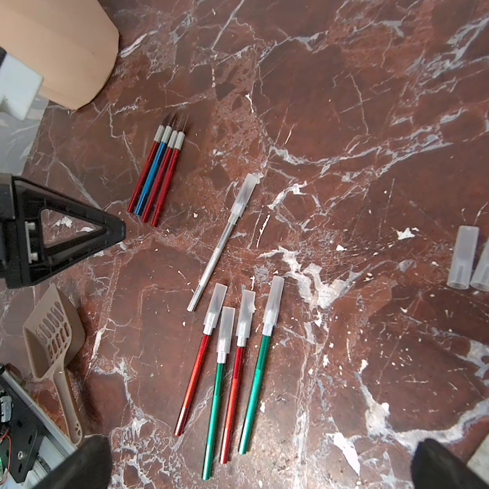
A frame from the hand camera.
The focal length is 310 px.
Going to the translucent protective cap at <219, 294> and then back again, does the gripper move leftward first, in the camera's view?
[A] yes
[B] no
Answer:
[A] yes
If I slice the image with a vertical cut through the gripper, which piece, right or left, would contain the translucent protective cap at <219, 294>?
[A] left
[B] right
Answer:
[A] left
